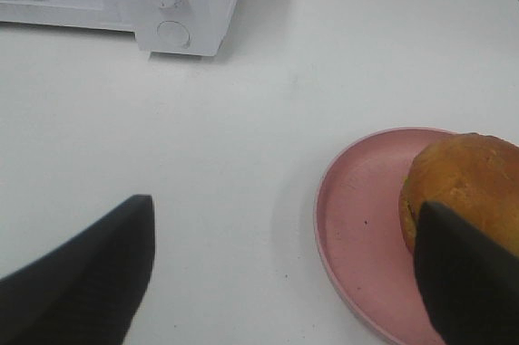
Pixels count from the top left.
| the shallow round pink plate at pixel (x=363, y=228) left or right of hand | Right. |
| the shallow round pink plate at pixel (x=363, y=228) depth along approach from the fingertips | 22.4 cm. |
